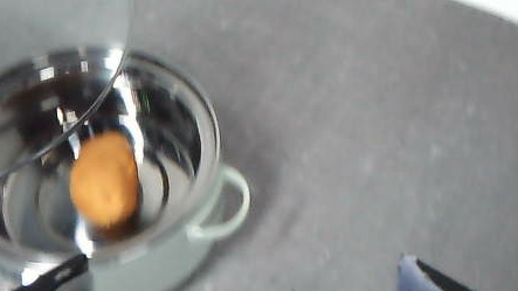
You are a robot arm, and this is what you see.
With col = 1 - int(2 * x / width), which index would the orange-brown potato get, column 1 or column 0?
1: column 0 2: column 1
2
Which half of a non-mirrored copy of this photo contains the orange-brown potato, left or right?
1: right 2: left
2
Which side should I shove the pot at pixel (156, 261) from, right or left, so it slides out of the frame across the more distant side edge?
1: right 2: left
2
